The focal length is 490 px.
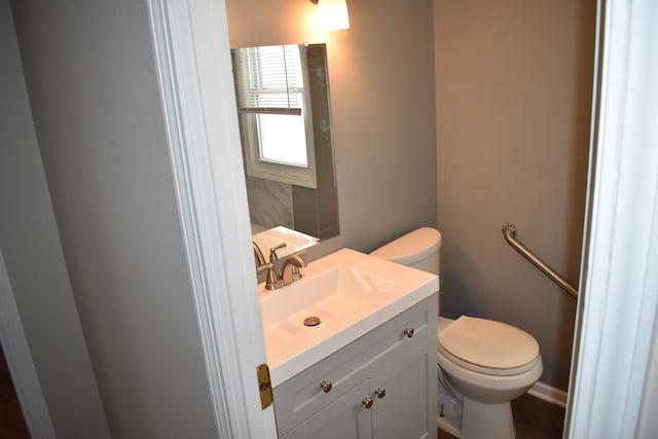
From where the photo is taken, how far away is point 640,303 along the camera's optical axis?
0.54 m

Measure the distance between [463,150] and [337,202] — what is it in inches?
28.5

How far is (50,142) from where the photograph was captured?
5.08ft

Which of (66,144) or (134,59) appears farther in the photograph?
(66,144)

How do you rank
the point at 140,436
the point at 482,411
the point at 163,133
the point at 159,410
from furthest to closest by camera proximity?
the point at 482,411, the point at 140,436, the point at 159,410, the point at 163,133

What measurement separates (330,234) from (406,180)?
1.69 ft

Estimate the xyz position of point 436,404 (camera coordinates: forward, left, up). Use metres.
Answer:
(1.98, -0.43, -0.74)

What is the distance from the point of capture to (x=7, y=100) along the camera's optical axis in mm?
1598

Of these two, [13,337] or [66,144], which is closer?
[66,144]

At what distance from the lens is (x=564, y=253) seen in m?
2.10

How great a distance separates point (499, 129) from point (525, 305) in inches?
32.5

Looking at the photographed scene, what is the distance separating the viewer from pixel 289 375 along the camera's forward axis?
1.32 metres

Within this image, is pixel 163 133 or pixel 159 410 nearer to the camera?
pixel 163 133

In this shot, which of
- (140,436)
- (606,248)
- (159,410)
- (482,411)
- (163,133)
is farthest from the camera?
(482,411)

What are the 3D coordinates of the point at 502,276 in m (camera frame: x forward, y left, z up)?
(2.35, -0.83, -0.27)

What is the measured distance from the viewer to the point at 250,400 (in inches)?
41.4

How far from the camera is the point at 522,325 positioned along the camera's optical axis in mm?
2332

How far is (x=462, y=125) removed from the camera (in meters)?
2.30

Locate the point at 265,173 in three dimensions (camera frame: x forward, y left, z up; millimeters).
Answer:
(1789, 229, 168)

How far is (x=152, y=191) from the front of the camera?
3.30 feet

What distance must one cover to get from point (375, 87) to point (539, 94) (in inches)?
26.2

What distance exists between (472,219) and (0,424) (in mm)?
2433

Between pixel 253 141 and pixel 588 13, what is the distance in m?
1.31
